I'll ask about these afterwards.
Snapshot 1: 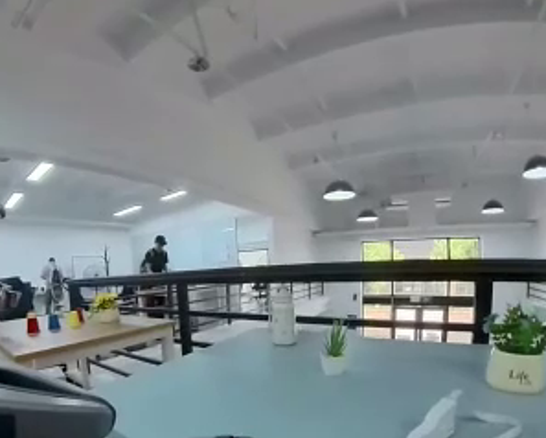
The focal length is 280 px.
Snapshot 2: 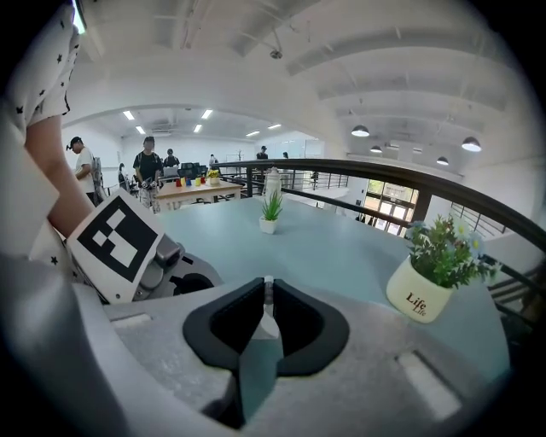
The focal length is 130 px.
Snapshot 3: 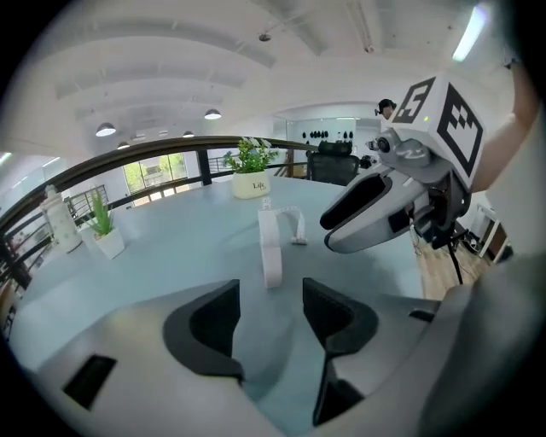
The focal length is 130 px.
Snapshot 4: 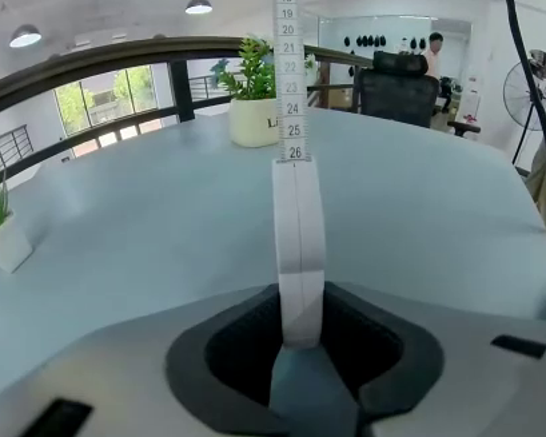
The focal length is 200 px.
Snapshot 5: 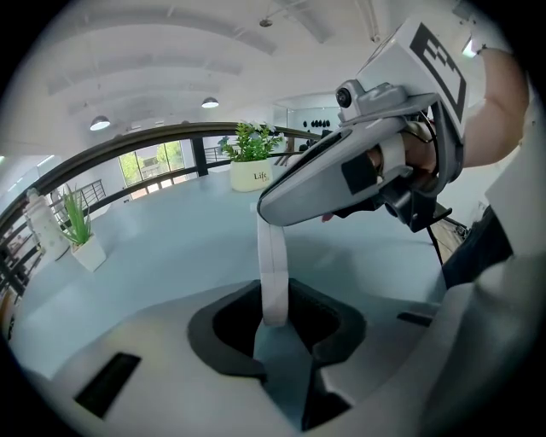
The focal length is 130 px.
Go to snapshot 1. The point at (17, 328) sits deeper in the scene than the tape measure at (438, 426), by eighty centimetres.
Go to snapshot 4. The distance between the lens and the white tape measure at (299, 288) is nine centimetres.
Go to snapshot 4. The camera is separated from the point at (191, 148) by thirty-five centimetres.
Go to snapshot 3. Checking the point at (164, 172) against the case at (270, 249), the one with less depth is the case at (270, 249).
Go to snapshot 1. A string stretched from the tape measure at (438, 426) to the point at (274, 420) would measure twenty-five centimetres.
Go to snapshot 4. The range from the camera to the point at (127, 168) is thirty centimetres.
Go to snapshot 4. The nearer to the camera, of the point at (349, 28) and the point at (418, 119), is the point at (418, 119).
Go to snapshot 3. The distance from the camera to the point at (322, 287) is eight centimetres.
